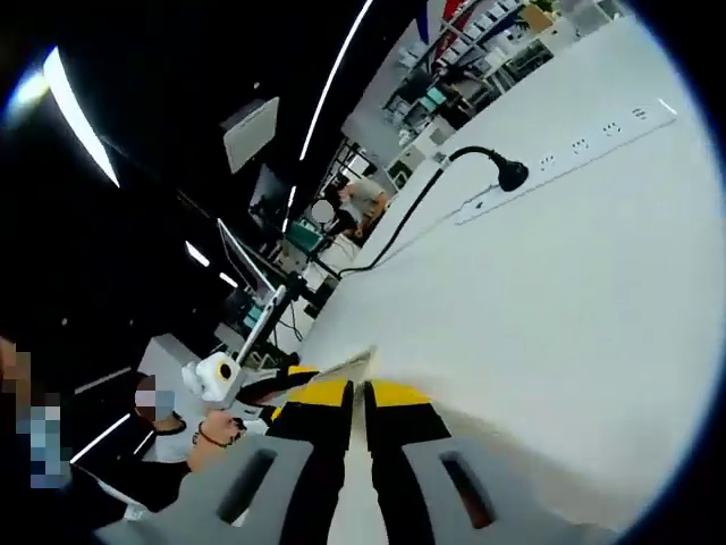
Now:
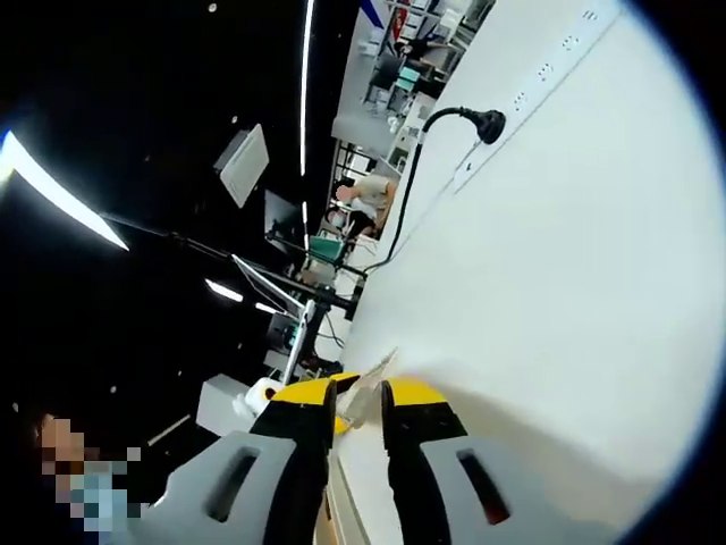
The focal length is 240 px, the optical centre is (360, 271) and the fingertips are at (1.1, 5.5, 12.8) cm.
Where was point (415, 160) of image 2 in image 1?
[430, 183]
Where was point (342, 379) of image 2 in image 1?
[300, 372]
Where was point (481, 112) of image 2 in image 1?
[508, 161]
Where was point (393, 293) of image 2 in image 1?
[370, 300]
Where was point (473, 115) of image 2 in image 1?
[501, 161]
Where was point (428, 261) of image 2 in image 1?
[416, 280]
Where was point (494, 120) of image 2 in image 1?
[518, 172]
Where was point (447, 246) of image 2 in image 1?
[440, 272]
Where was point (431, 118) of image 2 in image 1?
[460, 151]
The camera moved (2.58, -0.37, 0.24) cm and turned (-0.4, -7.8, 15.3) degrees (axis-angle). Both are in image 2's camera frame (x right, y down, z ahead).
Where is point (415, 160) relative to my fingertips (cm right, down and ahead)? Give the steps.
Match in image 1: (430, 183)
Lens distortion: small
Corrected for the turn = (430, 183) rotated by (0.4, 7.8, -15.3) degrees = (439, 157)
Disparity in x = 439 - 415 = 24 px
Pixels from centre = 439 - 360 = 79 px
Depth = (focal length * move right - pixels from centre * move ahead) / disparity = (240 * 2.58 - 79 * 0.24) / 24 = (619.2 - 18.96) / 24 = 600.24 / 24 = 25.0 cm
Right of the camera ~ 6.4 cm
Down from the camera ~ -12.8 cm
From the fingertips = (right, down, depth) - fingertips = (6.4, -12.8, 25.0) - (1.1, 5.5, 12.8) = (5.3, -18.3, 12.2) cm
Is that point where the fingertips would close? no
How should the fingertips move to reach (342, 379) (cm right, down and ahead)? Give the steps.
Match in image 1: (300, 372)
Lens distortion: small
Corrected for the turn = (300, 372) rotated by (0.4, 7.8, -15.3) degrees = (361, 376)
Disparity in x = 361 - 342 = 19 px
Pixels from centre = 361 - 360 = 1 px
Depth = (focal length * move right - pixels from centre * move ahead) / disparity = (240 * 2.58 - 1 * 0.24) / 19 = (619.2 - 0.24) / 19 = 618.96 / 19 = 32.6 cm
Right of the camera ~ -2.7 cm
Down from the camera ~ 15.9 cm
From the fingertips = (right, down, depth) - fingertips = (-2.7, 15.9, 32.6) - (1.1, 5.5, 12.8) = (-3.8, 10.4, 19.8) cm
Is that point where the fingertips would close? no
